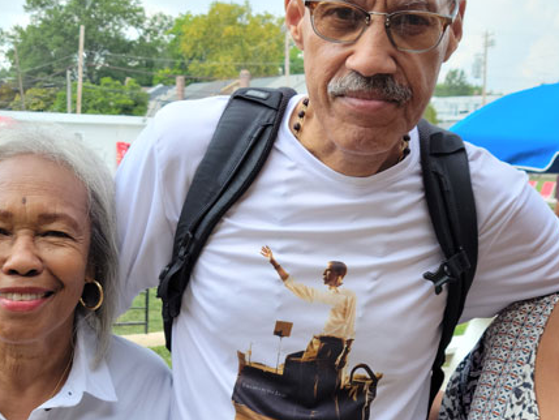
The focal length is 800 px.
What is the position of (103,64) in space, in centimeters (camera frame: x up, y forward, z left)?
(1382, 7953, 1681)

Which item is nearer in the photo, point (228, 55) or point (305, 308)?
point (305, 308)

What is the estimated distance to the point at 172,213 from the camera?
2191mm

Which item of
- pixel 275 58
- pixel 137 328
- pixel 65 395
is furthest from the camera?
pixel 275 58

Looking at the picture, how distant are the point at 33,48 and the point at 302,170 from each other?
262 feet

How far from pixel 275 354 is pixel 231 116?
2.10 feet

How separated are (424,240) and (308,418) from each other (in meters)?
0.55

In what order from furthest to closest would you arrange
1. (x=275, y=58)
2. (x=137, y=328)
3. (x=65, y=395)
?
(x=275, y=58) → (x=137, y=328) → (x=65, y=395)

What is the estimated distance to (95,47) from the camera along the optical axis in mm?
79396

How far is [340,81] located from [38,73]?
255ft

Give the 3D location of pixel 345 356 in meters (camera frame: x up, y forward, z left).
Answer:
(-0.37, 1.98, -0.17)

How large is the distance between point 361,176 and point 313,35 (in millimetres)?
367

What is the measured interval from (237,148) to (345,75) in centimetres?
35

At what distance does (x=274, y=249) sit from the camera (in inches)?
79.3

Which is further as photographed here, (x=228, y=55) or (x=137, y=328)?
(x=228, y=55)

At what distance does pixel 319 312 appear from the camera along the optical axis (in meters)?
1.97

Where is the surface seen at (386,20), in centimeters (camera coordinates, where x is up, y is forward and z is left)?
(45, 193, -25)

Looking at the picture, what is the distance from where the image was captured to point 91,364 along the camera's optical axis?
6.74 feet

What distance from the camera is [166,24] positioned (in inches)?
3195

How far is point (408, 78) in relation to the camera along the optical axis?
197cm

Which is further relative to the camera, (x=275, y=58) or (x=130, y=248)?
(x=275, y=58)

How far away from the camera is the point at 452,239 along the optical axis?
82.2 inches

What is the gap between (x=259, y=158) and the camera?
2.09 meters
